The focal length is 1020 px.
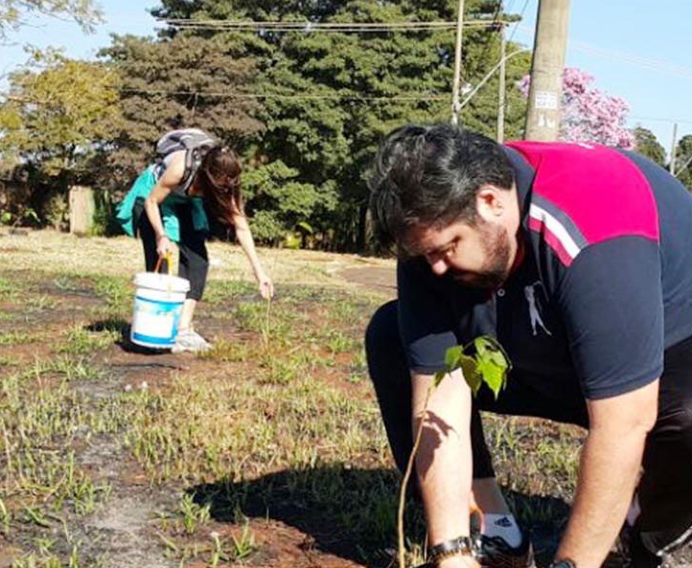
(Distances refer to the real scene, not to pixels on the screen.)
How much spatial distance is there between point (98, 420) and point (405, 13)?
1282 inches

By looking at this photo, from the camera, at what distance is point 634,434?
2.12 m

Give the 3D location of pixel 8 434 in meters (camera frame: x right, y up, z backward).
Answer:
(-1.30, -0.58, -4.06)

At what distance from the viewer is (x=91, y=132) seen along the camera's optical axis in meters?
26.5

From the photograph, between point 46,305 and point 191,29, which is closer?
point 46,305

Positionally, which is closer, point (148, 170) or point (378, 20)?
point (148, 170)

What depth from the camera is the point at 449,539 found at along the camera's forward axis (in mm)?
2487

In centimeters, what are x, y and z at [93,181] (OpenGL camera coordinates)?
(-834, 342, -3448)

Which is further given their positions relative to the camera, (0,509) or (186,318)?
(186,318)

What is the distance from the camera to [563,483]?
3697 mm

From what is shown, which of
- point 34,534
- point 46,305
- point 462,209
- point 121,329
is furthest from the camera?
point 46,305

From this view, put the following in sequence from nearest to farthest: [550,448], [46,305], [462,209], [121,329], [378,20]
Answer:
[462,209], [550,448], [121,329], [46,305], [378,20]

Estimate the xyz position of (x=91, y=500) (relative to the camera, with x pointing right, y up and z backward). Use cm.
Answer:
(-80, -68, -331)

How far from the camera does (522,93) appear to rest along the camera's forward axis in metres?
40.6

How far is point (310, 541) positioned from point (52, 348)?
147 inches

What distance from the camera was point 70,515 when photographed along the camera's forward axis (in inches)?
127

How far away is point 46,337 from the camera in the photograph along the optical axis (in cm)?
682

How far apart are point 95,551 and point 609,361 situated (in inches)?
63.4

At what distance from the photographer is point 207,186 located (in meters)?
6.02

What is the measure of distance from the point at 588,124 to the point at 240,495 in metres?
40.6

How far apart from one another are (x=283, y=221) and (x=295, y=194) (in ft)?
5.01

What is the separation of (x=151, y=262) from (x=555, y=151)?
184 inches

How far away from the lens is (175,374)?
18.4 ft
